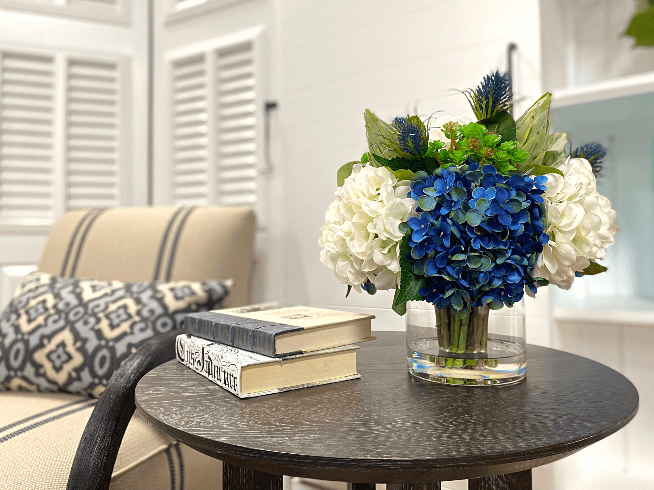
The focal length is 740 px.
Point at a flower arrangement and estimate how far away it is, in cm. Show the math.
Position in the image: (468, 213)
Edge pixels: (322, 236), (604, 197)
Apparent size = √((604 − 322)² + (236 − 197)²) = 285 px
Real size ≈ 29.9 cm
Depth = focal length × real size ÷ apparent size = 740 × 29.9 ÷ 285 = 77.6 cm
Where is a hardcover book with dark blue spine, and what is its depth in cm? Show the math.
Position in the image: (280, 328)
Edge pixels: (184, 327), (369, 330)
Apparent size = √((369 − 184)² + (330 − 327)²) = 185 px
Real size ≈ 21.2 cm
Depth = focal length × real size ÷ apparent size = 740 × 21.2 ÷ 185 = 84.8 cm
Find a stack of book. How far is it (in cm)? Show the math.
Position in the image: (273, 346)
Edge pixels: (175, 350), (373, 338)
Apparent size = √((373 − 175)² + (350 − 338)²) = 198 px
Real size ≈ 22.3 cm
Depth = focal length × real size ÷ apparent size = 740 × 22.3 ÷ 198 = 83.3 cm
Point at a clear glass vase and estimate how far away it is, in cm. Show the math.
Position in the image: (466, 344)
Edge pixels: (406, 337), (525, 349)
Apparent size = √((525 − 406)² + (349 − 337)²) = 120 px
Real size ≈ 13.3 cm
Depth = focal length × real size ÷ apparent size = 740 × 13.3 ÷ 120 = 82.0 cm
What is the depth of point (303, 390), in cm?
81.2
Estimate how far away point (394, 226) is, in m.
0.76
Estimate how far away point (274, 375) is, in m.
0.80
